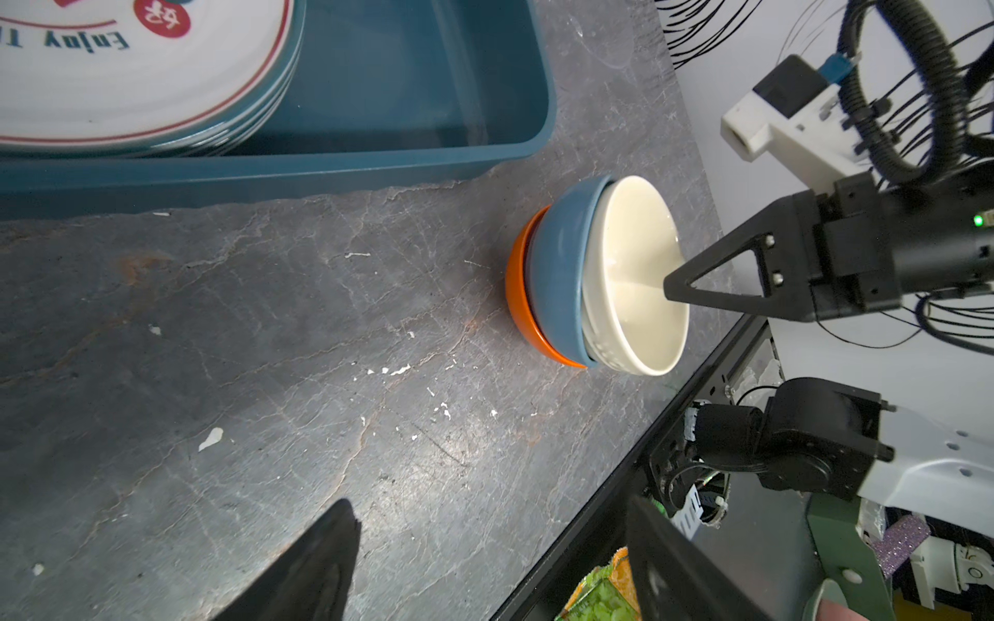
Q: Looking across the image horizontally, which side of the orange bowl at pixel (515, 292) are the gripper fingers on?
A: left
Q: Please indicate whether the blue bowl at pixel (557, 249) is to the right or left of the gripper jaws in the image.
A: right
Q: If the gripper travels 20cm the way it's pointing, do its fingertips pass the point level with the orange bowl at pixel (515, 292)? Write 1 for yes and 0 for no.
A: 1
Q: Based on this camera view, which vertical direction (up or down) moves the gripper toward the blue bowl at pixel (557, 249)?
A: up
Q: With a forward move of 9cm, do the fingertips end up short of where they'd be level with the blue bowl at pixel (557, 249)? Write 1 for yes and 0 for no.
A: 1
